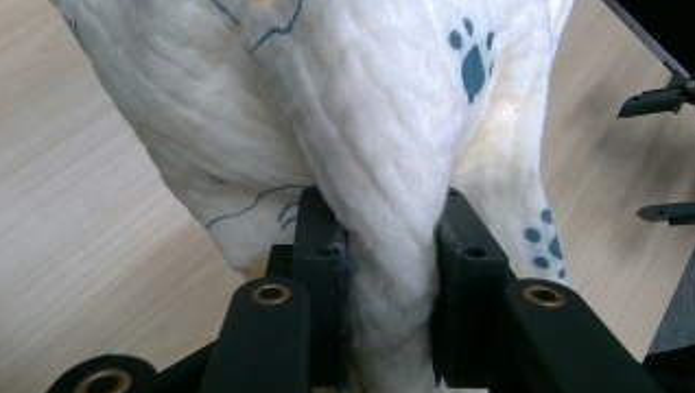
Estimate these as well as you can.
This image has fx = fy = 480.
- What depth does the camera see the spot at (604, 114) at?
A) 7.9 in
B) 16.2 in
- B
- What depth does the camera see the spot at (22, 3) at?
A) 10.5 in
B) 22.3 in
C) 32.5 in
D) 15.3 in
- A
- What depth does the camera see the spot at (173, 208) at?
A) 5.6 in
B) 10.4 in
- B
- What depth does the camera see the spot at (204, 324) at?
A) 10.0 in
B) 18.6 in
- A
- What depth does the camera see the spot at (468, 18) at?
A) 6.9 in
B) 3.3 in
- B
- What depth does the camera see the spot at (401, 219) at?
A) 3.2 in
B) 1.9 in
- A
